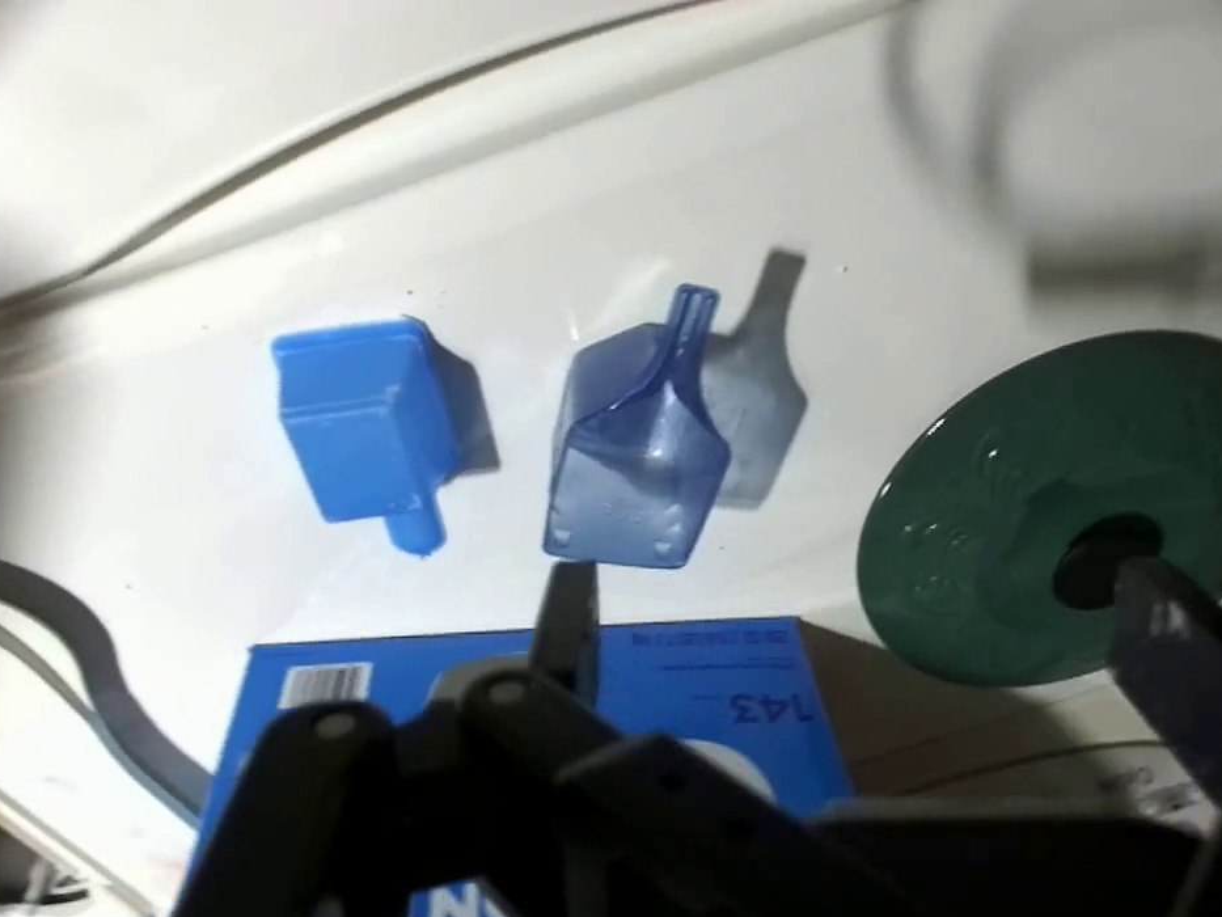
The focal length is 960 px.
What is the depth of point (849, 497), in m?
0.490
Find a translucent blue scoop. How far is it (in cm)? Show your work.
Location: (642, 453)
Edges: (630, 564), (656, 325)
Size in the image = sqrt((656 - 630)**2 + (564 - 325)**2) = 240 px
True size ~ 10.0 cm
Distance = focal length * true size / size in the image = 960 * 10.0 / 240 = 40.0 cm
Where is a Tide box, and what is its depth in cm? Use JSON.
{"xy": [706, 683], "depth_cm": 48.5}
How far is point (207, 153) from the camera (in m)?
0.363
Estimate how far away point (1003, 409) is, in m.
0.465
